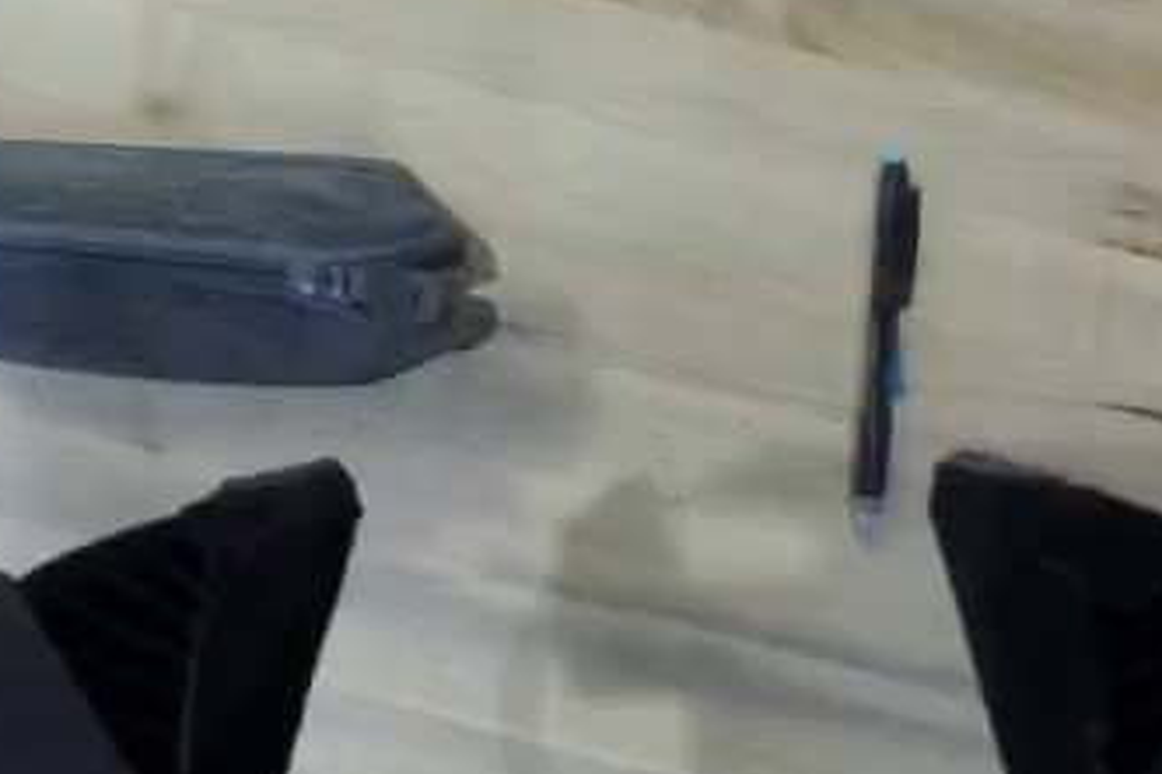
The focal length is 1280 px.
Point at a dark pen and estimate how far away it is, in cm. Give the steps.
Position in the image: (894, 187)
Endpoints: (867, 541), (903, 161)
Size in the image = √((903 − 867)² + (541 − 161)²) = 382 px
Actual size ≈ 14.5 cm
Distance from the camera = focal length × actual size ÷ size in the image = 1280 × 14.5 ÷ 382 = 48.6 cm
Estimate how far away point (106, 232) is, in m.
0.394
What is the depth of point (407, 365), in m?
0.455
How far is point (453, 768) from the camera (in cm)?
47.9
